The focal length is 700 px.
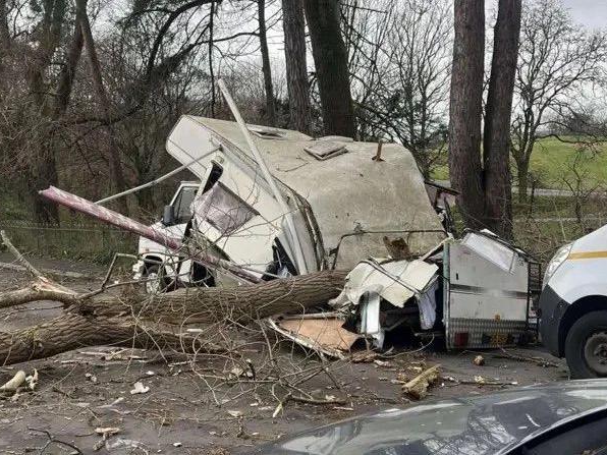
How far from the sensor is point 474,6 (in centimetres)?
1226

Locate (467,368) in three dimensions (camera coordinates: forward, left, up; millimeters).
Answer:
(7077, -1628, -1404)

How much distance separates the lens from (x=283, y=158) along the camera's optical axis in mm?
9194

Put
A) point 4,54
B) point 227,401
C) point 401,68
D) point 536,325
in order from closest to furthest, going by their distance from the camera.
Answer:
point 227,401 < point 536,325 < point 4,54 < point 401,68

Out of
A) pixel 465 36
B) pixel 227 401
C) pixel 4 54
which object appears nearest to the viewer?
pixel 227 401

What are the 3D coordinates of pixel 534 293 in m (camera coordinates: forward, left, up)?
(7.77, -2.50, -0.72)

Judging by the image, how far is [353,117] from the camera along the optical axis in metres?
13.8

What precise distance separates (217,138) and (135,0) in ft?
28.4

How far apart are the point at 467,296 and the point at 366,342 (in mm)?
1130

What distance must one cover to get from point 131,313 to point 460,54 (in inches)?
323

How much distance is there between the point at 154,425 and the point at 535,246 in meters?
5.92

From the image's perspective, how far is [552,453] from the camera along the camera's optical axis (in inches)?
78.8

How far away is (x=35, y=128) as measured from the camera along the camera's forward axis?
59.4 ft

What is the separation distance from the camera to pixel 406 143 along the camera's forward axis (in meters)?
18.8

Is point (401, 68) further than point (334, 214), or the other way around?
point (401, 68)

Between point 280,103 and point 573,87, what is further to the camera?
point 573,87

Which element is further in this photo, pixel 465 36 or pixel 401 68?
pixel 401 68

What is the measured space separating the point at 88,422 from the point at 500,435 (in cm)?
378

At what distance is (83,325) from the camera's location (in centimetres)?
635

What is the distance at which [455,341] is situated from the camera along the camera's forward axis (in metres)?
7.26

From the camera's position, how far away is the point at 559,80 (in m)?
29.3

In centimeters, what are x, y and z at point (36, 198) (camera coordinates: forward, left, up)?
(2310, 892, 95)

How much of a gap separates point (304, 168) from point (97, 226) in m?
11.8
